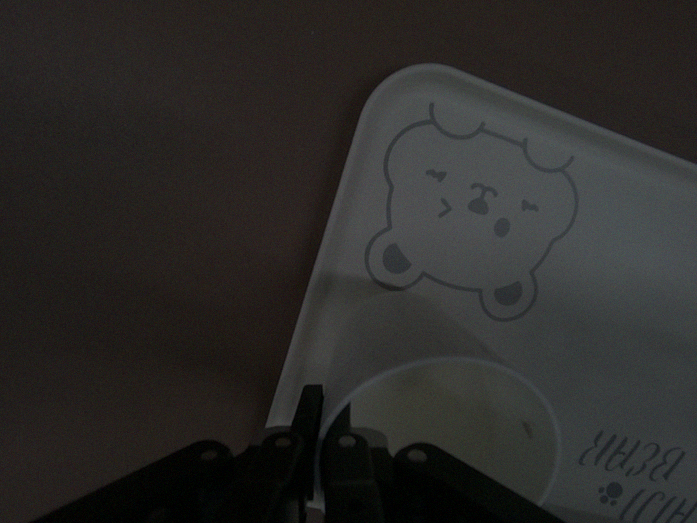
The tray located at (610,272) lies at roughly 21.9 centimeters from the camera.
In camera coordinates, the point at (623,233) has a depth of 21.6 centimeters.
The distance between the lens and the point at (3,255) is 18.5 centimeters.
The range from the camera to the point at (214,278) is 19.7 centimeters.
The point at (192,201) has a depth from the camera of 19.1 centimeters.
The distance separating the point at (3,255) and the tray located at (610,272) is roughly 29.1 centimeters.
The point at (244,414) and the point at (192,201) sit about 10.7 centimeters from each other.
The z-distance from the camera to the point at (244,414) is 21.0 centimeters.
